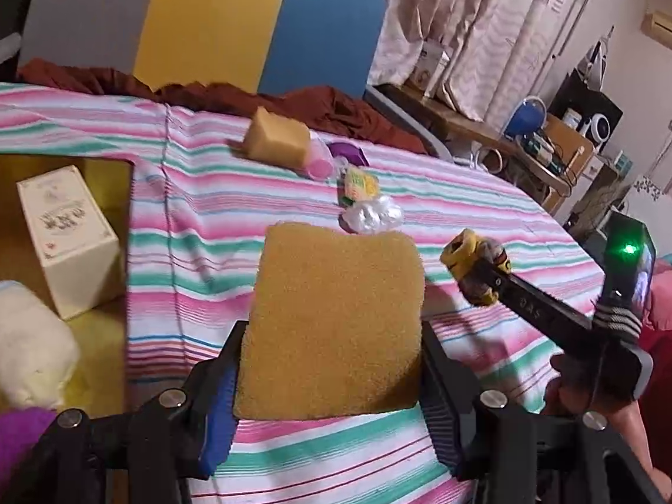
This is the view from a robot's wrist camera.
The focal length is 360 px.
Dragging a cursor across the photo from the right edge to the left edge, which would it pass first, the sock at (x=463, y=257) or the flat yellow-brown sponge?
The sock.
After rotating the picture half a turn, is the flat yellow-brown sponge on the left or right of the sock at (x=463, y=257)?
Right.
